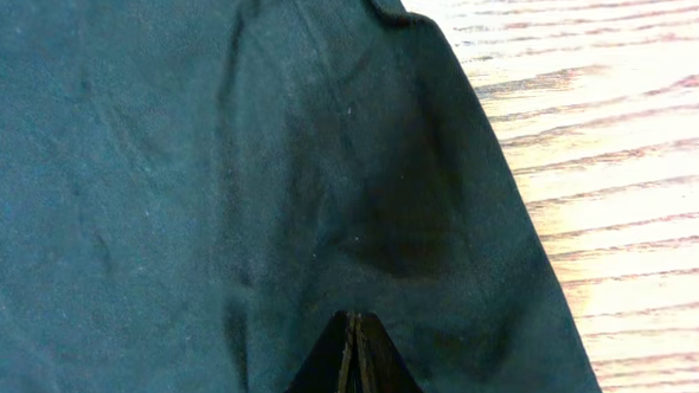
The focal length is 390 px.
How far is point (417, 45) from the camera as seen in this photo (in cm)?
11.7

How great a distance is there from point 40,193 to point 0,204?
0.016m

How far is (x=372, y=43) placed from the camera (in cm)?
11.8

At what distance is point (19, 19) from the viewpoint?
0.122 meters

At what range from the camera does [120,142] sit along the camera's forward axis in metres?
0.130

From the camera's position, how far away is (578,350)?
0.431 feet

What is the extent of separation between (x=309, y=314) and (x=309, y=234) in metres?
0.029

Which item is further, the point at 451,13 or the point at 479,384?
the point at 479,384

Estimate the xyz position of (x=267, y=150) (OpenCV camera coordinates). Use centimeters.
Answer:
(-2.7, -1.5, 12.6)

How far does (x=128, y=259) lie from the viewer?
5.39 inches

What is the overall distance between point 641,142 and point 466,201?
57mm

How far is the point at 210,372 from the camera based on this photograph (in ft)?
0.465

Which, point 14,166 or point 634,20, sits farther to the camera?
point 14,166

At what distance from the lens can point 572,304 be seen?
0.426 feet

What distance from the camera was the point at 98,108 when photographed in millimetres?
128

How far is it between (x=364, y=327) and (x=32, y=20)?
5.50 inches

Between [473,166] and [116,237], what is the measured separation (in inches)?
4.92

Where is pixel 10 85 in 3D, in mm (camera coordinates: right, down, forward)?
(-113, -37, 128)

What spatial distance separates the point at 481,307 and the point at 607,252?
45 millimetres

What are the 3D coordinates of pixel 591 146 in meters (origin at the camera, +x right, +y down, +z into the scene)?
(0.076, -0.016, 0.119)
